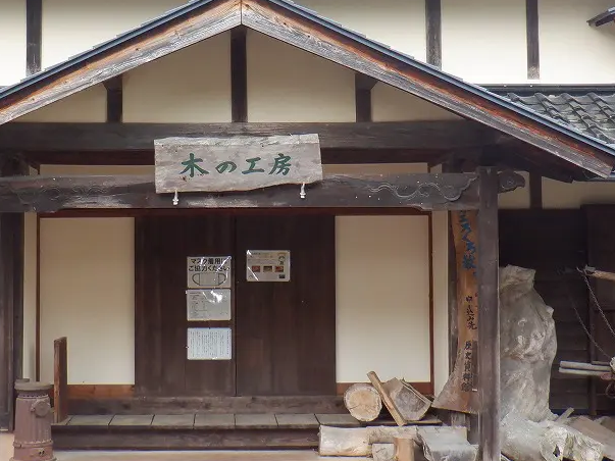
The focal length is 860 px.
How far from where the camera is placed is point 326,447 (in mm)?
8680

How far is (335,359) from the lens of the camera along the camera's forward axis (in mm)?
9564

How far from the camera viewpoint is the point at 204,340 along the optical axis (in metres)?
9.43

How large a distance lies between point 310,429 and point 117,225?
117 inches

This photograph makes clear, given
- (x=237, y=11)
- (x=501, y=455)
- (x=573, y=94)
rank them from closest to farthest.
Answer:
1. (x=237, y=11)
2. (x=501, y=455)
3. (x=573, y=94)

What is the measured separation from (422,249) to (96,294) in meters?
3.60

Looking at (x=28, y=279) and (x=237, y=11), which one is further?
(x=28, y=279)

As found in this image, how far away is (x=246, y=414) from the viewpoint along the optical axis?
9.28 meters

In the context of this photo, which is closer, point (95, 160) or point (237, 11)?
point (237, 11)

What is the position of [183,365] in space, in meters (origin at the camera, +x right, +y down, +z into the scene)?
(-1.36, 1.47, 9.42)

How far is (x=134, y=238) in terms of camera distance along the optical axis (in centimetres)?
933

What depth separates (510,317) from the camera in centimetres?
893

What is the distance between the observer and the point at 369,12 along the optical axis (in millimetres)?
9816

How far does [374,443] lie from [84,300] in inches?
134

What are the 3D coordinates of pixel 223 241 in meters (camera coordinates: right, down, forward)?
(-0.92, 0.12, 9.47)

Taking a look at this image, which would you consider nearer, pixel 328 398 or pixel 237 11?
pixel 237 11

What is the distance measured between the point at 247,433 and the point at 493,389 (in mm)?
2575

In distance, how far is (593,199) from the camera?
972 cm

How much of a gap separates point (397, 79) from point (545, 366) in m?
3.74

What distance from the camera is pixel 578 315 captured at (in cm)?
974

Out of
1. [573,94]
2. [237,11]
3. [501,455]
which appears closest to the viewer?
[237,11]

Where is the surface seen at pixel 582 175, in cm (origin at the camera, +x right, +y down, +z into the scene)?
(227, -46, 738)

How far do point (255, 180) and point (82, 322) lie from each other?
3.33 metres
